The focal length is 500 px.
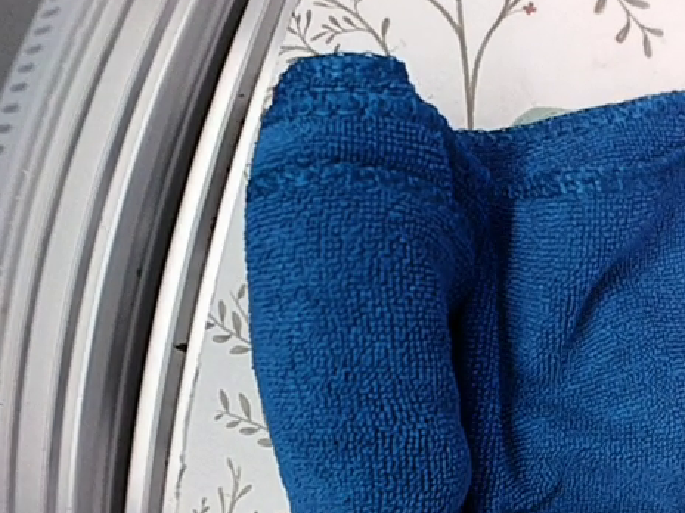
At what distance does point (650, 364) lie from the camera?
0.296ft

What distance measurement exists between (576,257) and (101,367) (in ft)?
0.514

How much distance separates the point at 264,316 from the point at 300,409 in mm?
18

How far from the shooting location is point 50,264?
0.577ft

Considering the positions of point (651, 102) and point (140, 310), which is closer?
point (651, 102)

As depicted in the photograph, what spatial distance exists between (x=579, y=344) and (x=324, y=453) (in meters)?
0.058

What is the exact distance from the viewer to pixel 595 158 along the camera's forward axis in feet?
0.329

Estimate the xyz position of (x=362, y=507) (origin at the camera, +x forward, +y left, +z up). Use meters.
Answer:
(0.076, -0.003, -0.041)

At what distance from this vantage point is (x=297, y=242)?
8.6cm

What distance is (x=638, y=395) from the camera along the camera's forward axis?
9.0 cm

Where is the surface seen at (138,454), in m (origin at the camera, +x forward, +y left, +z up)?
(0.165, 0.076, -0.072)

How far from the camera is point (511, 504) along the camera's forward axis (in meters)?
0.095

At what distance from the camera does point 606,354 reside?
9.5 centimetres

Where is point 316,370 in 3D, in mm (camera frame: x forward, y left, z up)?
(83, 4, -19)

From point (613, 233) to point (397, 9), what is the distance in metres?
0.093

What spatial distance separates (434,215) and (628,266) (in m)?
0.046

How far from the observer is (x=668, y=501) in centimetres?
8.3

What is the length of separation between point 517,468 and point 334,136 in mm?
78

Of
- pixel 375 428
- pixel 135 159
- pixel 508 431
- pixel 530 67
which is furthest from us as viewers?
pixel 135 159

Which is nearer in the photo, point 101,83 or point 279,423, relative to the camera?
point 279,423

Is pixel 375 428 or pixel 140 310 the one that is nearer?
pixel 375 428

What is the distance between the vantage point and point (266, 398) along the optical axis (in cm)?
9.1

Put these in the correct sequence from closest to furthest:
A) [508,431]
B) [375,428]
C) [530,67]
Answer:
[375,428], [508,431], [530,67]
